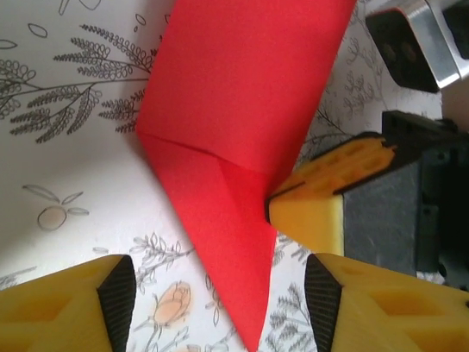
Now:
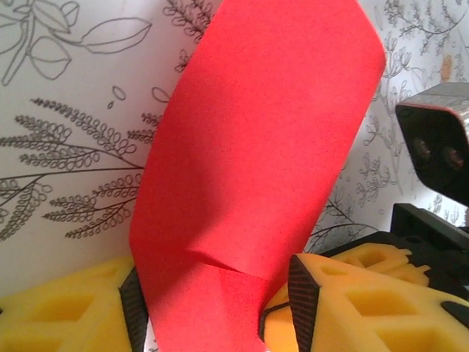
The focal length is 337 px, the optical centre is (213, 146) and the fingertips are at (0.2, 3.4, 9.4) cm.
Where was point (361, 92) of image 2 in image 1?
[336, 11]
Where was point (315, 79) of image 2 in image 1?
[294, 0]
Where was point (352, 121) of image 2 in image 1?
[331, 37]
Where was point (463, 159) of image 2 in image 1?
[414, 49]
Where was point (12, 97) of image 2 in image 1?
[67, 23]
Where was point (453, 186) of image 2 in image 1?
[415, 78]
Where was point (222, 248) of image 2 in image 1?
[224, 145]
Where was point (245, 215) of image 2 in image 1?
[242, 116]
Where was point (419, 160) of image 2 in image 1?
[390, 63]
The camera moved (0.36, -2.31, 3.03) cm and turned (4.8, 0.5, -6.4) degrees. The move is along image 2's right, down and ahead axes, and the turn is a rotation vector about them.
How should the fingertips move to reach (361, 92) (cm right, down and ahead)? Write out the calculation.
Match in image 1: (336, 11)
Lens distortion: small
With the camera's turn undone = (336, 11) rotated by (-4.8, -0.5, 6.4) degrees = (342, 57)
Disparity in y = 57 − 92 = -35 px
Pixels from centre = 57 − 146 = -89 px
Depth = (focal length × move down − pixels from centre × move ahead) / disparity = (337 × (-2.31) − (-89) × 3.03) / (-35) = (-778.47 − (-269.67)) / (-35) = -508.8 / (-35) = 14.5 cm
Right of the camera = (x − centre x) × depth / focal length = (361 − 213) × 14.5 / 337 = 6.4 cm
Down from the camera = (y − centre y) × depth / focal length = (92 − 146) × 14.5 / 337 = -2.3 cm
From the fingertips = (right, down, depth) − fingertips = (6.4, -2.3, 14.5) − (0.2, 3.4, 9.4) = (6.2, -5.7, 5.1) cm
Between the fingers? no
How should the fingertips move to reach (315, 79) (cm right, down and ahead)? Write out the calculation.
Match in image 1: (294, 0)
Lens distortion: small
With the camera's turn undone = (294, 0) rotated by (-4.8, -0.5, 6.4) degrees = (302, 42)
Disparity in y = 42 − 79 = -37 px
Pixels from centre = 42 − 146 = -104 px
Depth = (focal length × move down − pixels from centre × move ahead) / disparity = (337 × (-2.31) − (-104) × 3.03) / (-37) = (-778.47 − (-315.12)) / (-37) = -463.35 / (-37) = 12.5 cm
Right of the camera = (x − centre x) × depth / focal length = (315 − 213) × 12.5 / 337 = 3.8 cm
Down from the camera = (y − centre y) × depth / focal length = (79 − 146) × 12.5 / 337 = -2.5 cm
From the fingertips = (right, down, depth) − fingertips = (3.8, -2.5, 12.5) − (0.2, 3.4, 9.4) = (3.6, -5.9, 3.1) cm
Between the fingers? no
